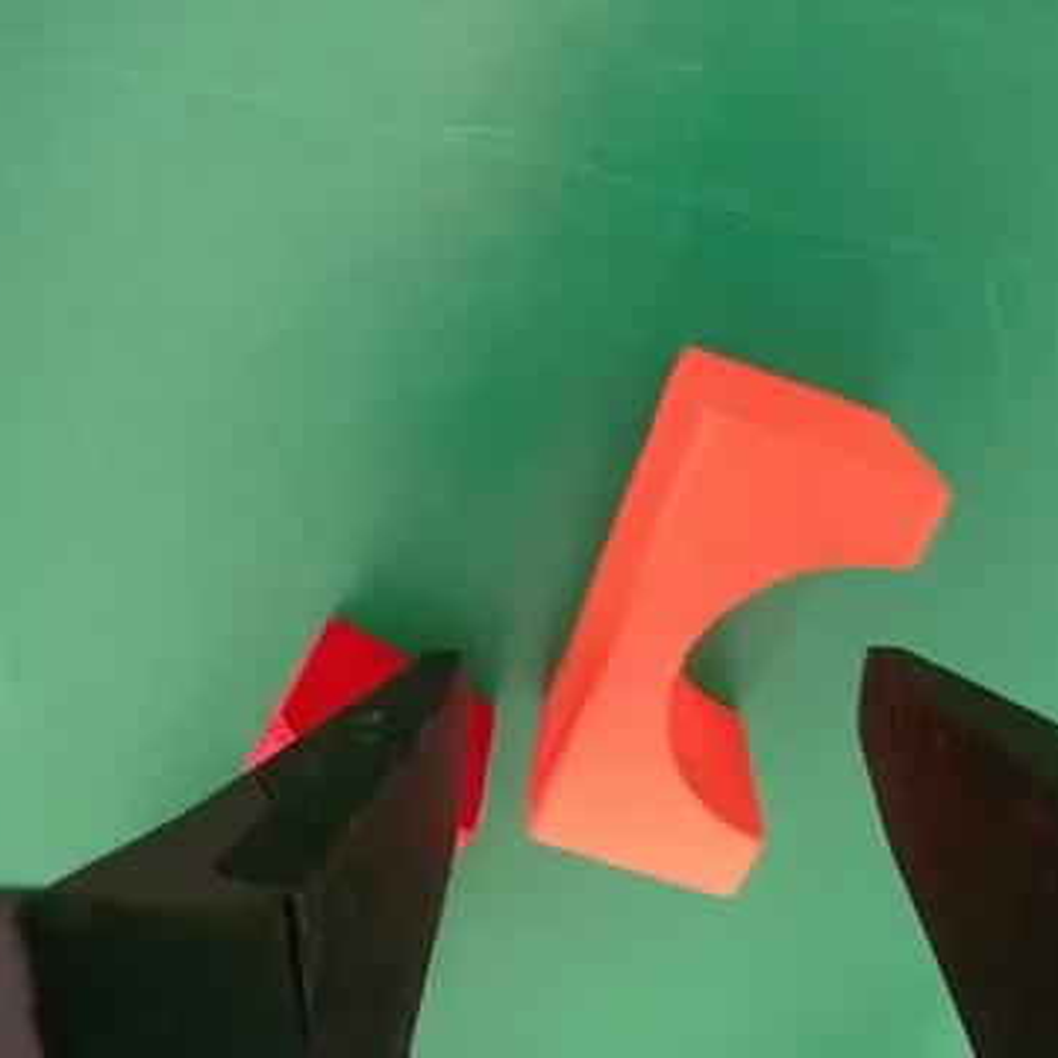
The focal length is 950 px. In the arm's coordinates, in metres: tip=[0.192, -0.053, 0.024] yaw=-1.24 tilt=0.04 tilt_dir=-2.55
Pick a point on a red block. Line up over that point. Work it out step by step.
Red block: pixel (348, 662)
Going straight down, the gripper lands at: (656, 703)
Gap right in the picture ~ -0.040 m
Gap up in the picture ~ -0.005 m, ignoring height (the point only appears above the landing spot because of the viewpoint)
Picture right, in the arm's axes = (cos(yaw), sin(yaw)) = (cos(-1.24), sin(-1.24)) = (0.325, -0.946)
Picture up, in the arm's axes = (-sin(yaw), cos(yaw)) = (0.946, 0.325)
Move = gap right * picture right + gap up * picture up = -0.040 * (0.325, -0.946) + (-0.005) * (0.946, 0.325) = (-0.018, 0.036) m
New position = tip + move = (0.192, -0.053) + (-0.018, 0.036) = (0.174, -0.017) m
Length of the move = sqrt((-0.018)**2 + 0.036**2) = 0.040 m
Lined up to begin with (within 0.02 m)? 0.040 >= 0.02, so no
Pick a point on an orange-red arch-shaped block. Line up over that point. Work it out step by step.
Orange-red arch-shaped block: pixel (780, 489)
Going straight down, the gripper lands at: (656, 703)
Gap right in the picture ~ 0.012 m
Gap up in the picture ~ 0.026 m
Picture right, in the arm's axes = (cos(yaw), sin(yaw)) = (cos(-1.24), sin(-1.24)) = (0.325, -0.946)
Picture up, in the arm's axes = (-sin(yaw), cos(yaw)) = (0.946, 0.325)
Move = gap right * picture right + gap up * picture up = 0.012 * (0.325, -0.946) + 0.026 * (0.946, 0.325) = (0.028, -0.003) m
New position = tip + move = (0.192, -0.053) + (0.028, -0.003) = (0.220, -0.056) m
Length of the move = sqrt(0.028**2 + (-0.003)**2) = 0.028 m
Lined up to begin with (within 0.02 m)? 0.028 >= 0.02, so no
